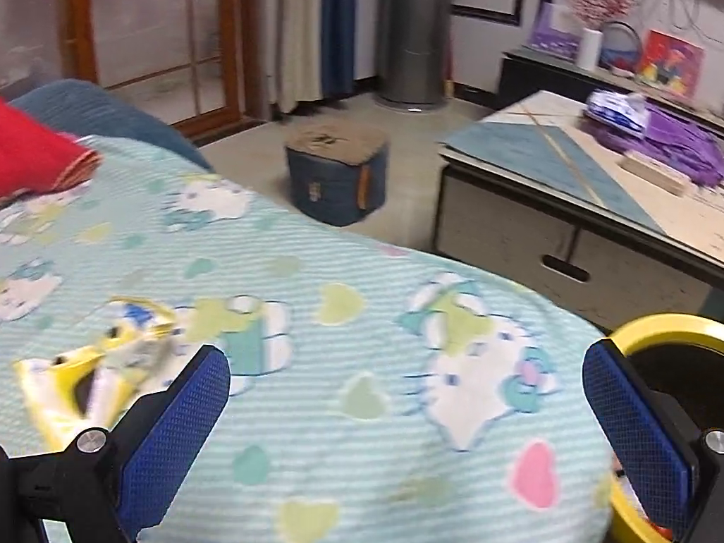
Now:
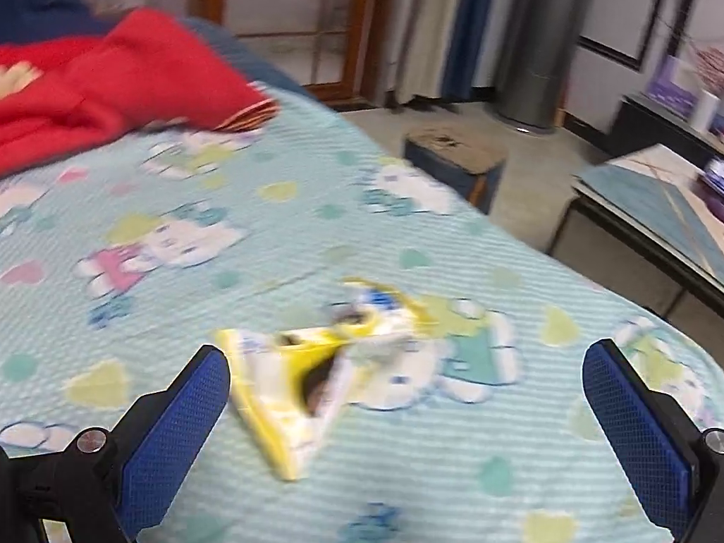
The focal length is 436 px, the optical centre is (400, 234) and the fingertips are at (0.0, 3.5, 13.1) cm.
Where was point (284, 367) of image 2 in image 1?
[56, 384]
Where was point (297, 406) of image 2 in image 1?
[76, 416]
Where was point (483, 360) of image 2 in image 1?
[252, 352]
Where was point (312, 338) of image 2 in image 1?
[77, 355]
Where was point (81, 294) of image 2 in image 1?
out of view
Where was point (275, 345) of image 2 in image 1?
[48, 367]
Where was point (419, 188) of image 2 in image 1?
[218, 198]
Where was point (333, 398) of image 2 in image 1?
[96, 404]
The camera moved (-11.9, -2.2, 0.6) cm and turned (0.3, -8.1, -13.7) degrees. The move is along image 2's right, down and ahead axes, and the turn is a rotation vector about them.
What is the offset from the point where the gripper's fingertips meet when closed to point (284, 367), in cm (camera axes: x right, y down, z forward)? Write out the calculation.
In image 1: (56, 384)
Lens distortion: too large to triangulate
Estimated depth ≈ 18.5 cm
Right of the camera ≈ -5.2 cm
Down from the camera ≈ 6.0 cm
Offset = (right, down, depth) - fingertips = (-5.2, 6.0, 18.5) - (0.0, 3.5, 13.1) = (-5.2, 2.5, 5.4) cm
Would the fingertips close on that exact spot? no
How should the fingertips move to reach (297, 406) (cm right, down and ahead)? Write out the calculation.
In image 1: (76, 416)
Lens distortion: too large to triangulate
Estimated depth ≈ 18.6 cm
Right of the camera ≈ -4.7 cm
Down from the camera ≈ 7.9 cm
Offset = (right, down, depth) - fingertips = (-4.7, 7.9, 18.6) - (0.0, 3.5, 13.1) = (-4.7, 4.4, 5.5) cm
Would the fingertips close on that exact spot? no
